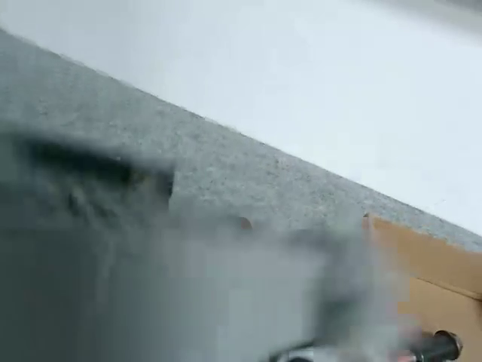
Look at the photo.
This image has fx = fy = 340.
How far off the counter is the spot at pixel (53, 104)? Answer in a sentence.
It's 0.0 centimetres up.
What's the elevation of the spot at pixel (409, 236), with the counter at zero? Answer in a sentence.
Its height is 4.5 centimetres.
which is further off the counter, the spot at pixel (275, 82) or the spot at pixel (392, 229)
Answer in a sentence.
It's the spot at pixel (275, 82).
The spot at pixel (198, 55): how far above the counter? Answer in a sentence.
Its height is 7.9 centimetres.
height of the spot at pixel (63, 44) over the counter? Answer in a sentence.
It's 1.7 centimetres up.
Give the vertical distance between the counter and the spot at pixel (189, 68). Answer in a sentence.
It's 5.7 centimetres up.
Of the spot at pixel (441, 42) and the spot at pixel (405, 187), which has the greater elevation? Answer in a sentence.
The spot at pixel (441, 42) is higher.
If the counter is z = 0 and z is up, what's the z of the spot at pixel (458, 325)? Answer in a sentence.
It's 0.0 centimetres up.
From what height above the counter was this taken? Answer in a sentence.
The camera is at 20.6 centimetres.
